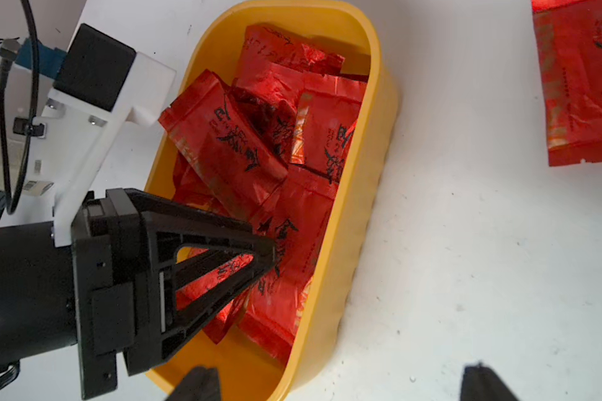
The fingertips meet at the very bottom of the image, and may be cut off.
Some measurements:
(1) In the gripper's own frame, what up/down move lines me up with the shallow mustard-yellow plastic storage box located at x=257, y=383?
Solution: 15.1 cm down
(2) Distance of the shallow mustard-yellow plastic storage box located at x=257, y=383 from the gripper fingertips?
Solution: 19.4 cm
